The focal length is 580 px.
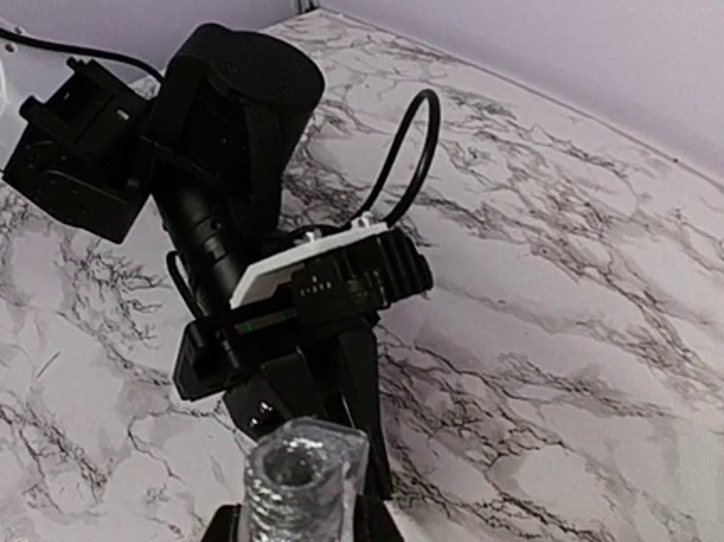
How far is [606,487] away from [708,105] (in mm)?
407

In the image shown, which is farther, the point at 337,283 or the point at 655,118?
the point at 655,118

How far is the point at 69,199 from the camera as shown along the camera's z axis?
272 mm

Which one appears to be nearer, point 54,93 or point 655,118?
point 54,93

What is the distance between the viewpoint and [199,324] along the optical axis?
0.242 m

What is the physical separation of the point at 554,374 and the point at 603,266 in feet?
0.385

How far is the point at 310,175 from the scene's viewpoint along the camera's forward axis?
0.548 metres

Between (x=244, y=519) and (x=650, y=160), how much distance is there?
0.580 meters

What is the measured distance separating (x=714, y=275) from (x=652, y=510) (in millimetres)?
223

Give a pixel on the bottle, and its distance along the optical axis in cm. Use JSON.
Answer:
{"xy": [303, 483], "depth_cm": 8.4}

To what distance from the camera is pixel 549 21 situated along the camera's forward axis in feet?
1.997

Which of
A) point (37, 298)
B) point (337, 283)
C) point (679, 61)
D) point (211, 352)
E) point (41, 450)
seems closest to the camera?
point (337, 283)

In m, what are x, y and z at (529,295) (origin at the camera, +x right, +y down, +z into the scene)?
(0.127, 0.019, 0.431)

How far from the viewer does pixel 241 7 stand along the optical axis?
86.2 centimetres

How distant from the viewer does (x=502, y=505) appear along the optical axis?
0.317m

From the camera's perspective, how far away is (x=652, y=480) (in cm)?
31.8

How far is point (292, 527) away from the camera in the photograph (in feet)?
0.253

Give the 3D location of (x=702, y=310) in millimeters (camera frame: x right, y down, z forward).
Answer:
(270, 34, 408)
